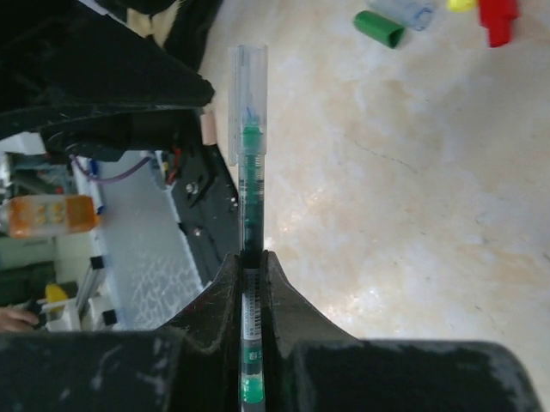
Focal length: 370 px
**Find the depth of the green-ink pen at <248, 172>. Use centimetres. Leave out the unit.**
13.7

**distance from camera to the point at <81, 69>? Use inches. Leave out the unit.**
6.2

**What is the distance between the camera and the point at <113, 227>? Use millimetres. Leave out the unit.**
677

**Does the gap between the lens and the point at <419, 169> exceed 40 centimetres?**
no

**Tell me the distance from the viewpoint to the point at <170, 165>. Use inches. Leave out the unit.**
17.6

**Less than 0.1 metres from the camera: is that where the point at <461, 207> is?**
no

